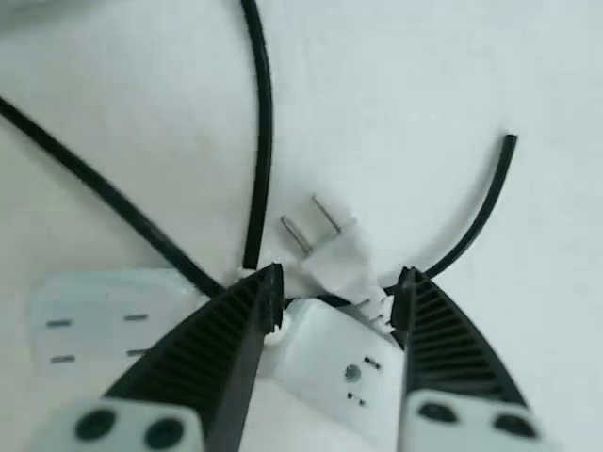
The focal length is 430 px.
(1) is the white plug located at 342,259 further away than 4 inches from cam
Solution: yes
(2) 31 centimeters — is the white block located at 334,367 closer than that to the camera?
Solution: yes
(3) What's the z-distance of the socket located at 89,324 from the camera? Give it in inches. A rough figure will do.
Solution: About 6 inches from the camera.
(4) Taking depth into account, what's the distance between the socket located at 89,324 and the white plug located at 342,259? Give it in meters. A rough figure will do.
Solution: Best guess: 0.09 meters.
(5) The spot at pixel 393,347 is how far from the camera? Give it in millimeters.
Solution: Estimated at 158 millimeters.
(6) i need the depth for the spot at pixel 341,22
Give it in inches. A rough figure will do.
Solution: The depth is 5 inches.
